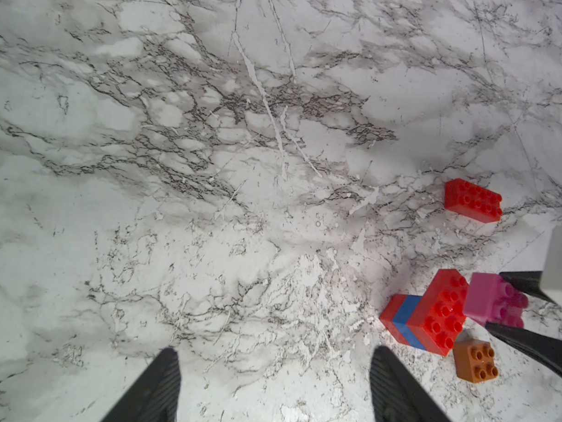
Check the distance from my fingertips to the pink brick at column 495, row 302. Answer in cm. Close to 18.1 cm.
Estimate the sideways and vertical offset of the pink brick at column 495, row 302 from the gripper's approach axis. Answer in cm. Shift 14.6 cm to the right and 6.6 cm down.
